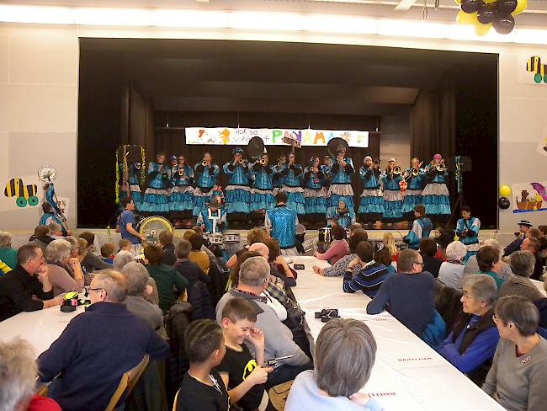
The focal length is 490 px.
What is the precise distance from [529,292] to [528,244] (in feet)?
9.07

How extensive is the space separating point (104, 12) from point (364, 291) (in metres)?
9.58

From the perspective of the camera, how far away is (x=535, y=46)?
40.7ft

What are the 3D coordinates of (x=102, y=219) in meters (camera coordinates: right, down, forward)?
(-3.96, 0.32, 11.43)

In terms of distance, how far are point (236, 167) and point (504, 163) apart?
6549mm

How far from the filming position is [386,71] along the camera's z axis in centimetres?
1238

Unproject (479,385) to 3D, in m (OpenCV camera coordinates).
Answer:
(1.16, 1.01, 2.78)

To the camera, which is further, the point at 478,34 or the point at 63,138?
the point at 63,138

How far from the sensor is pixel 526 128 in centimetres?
1222

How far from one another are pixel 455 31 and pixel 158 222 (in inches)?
325

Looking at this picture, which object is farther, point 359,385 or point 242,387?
point 242,387

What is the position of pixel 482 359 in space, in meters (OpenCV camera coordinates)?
(1.13, 0.83, 2.68)

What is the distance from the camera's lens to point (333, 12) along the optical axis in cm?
1119

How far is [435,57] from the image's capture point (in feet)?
39.4

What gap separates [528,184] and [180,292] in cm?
1067

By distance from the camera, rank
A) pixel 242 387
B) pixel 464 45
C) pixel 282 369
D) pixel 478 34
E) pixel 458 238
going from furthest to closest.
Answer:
pixel 464 45
pixel 458 238
pixel 478 34
pixel 282 369
pixel 242 387

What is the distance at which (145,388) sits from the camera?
2.62 metres

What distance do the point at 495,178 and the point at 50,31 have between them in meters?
11.1

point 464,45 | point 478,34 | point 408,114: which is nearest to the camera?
point 478,34

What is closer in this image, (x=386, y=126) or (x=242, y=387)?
(x=242, y=387)

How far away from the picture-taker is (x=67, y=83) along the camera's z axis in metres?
11.4

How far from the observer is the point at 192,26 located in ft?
37.4

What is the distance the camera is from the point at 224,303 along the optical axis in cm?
300
